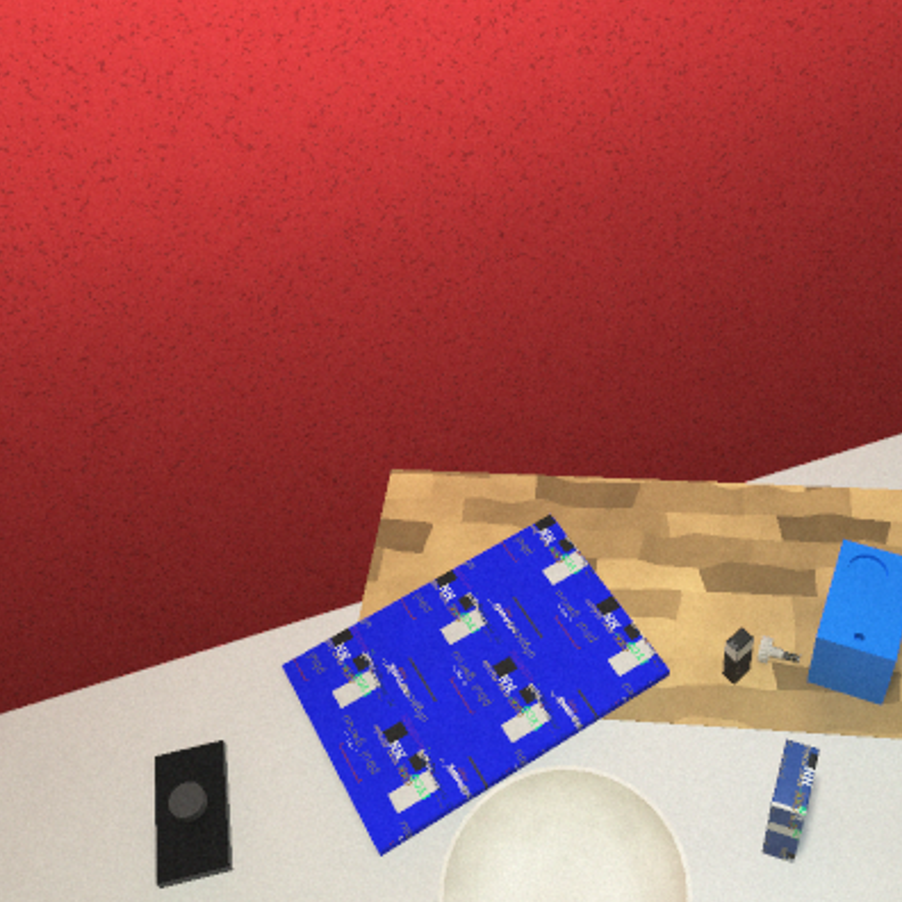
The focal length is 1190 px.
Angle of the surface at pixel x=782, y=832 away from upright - 0°
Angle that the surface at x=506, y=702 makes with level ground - 0°
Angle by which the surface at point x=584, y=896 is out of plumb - 90°
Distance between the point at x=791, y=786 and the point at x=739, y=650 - 5 in
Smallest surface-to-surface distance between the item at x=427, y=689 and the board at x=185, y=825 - 2 in
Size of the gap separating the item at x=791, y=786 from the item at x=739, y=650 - 3 in
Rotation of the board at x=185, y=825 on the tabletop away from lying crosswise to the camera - 80°
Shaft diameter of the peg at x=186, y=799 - 1 in
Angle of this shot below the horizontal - 52°
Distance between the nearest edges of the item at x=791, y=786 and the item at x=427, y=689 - 4 in
